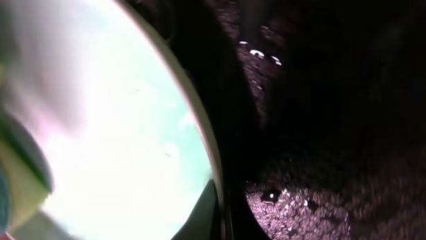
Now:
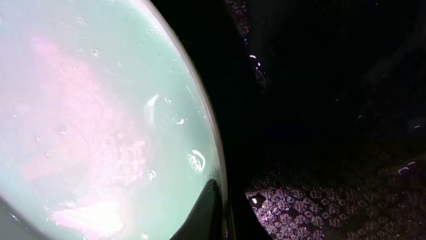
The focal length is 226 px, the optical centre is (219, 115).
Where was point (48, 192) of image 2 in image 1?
[55, 187]
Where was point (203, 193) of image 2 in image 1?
on the gripper
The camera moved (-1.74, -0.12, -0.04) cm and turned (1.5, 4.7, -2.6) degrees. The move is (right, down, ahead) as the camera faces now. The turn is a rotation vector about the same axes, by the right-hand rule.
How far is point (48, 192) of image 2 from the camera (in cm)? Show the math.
Match in image 1: (55, 187)
Lens distortion: small
With the camera's turn undone = (55, 187) rotated by (-1.5, -4.7, 2.6) degrees = (20, 190)
Disparity in x = 20 - 48 = -28 px
Pixels from centre = 20 - 219 = -199 px
Depth = (focal length × move right - pixels from centre × move ahead) / disparity = (226 × (-1.74) - (-199) × (-0.04)) / (-28) = (-393.24 - 7.96) / (-28) = -401.2 / (-28) = 14.3 cm
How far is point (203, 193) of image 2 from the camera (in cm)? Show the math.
Match in image 1: it moves with the camera, so can't triangulate
Estimated depth ≈ 8.1 cm
